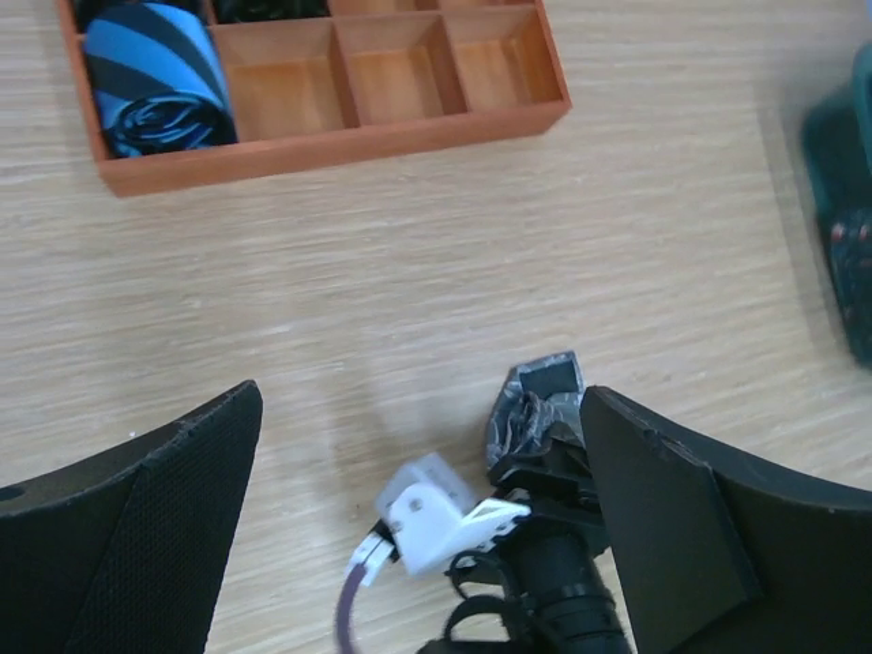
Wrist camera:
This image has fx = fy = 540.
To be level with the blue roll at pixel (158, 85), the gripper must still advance 22 cm.
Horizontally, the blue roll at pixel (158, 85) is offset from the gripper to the left.
